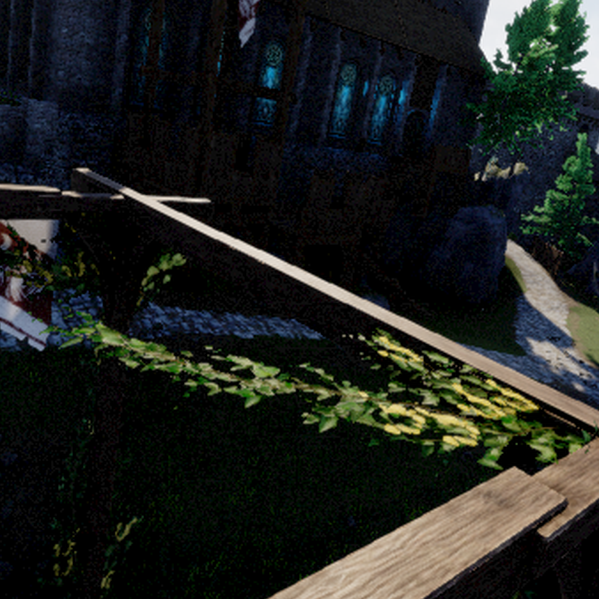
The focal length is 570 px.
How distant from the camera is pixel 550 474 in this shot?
263 cm

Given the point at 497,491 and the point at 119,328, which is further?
the point at 119,328

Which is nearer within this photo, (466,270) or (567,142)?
(466,270)

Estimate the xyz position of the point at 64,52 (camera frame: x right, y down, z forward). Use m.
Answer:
(-8.48, -8.97, 19.82)

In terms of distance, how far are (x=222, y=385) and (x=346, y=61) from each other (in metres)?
19.8

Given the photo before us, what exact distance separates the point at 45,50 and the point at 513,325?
27.3 meters

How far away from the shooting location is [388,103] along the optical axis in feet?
103

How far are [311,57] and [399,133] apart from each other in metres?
7.75

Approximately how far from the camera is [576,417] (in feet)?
10.3

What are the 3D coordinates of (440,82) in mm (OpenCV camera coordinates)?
(8440, -13059, 33045)

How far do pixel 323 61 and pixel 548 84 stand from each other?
18120 mm

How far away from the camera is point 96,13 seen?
20.0 meters

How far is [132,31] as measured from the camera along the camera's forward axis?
21.0 m

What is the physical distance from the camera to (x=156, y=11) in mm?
18198

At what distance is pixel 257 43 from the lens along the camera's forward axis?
2419 cm

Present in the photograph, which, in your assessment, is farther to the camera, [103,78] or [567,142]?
[567,142]

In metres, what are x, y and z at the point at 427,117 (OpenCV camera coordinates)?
(7.81, -11.11, 33.70)

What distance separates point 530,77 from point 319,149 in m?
13.5

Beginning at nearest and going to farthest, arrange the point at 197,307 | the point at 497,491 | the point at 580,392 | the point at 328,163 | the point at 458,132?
1. the point at 497,491
2. the point at 197,307
3. the point at 580,392
4. the point at 328,163
5. the point at 458,132

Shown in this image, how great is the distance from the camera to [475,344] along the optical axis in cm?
2735

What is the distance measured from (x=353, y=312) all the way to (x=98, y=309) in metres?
13.0

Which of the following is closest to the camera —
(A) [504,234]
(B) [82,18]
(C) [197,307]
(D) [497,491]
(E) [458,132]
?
(D) [497,491]

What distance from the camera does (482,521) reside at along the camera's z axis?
7.03 ft
